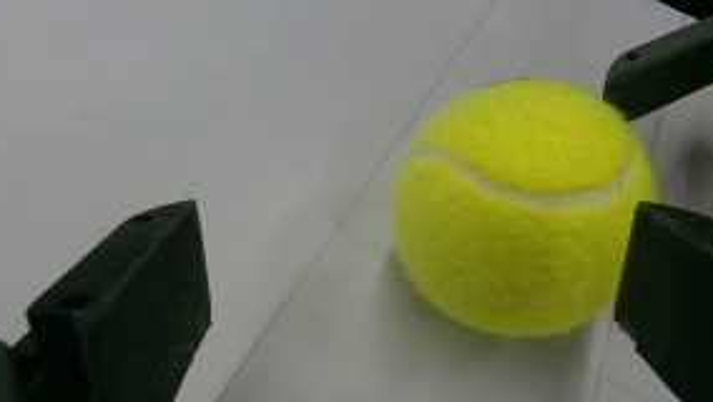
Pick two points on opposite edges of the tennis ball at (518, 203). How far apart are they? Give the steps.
Actual size ≈ 6.3 cm
Endpoints: (467, 325), (570, 82)
Size in pixels = √((570 - 467)² + (325 - 82)²) = 264 px
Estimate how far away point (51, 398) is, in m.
0.072
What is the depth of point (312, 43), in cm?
21.2
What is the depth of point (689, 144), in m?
0.245
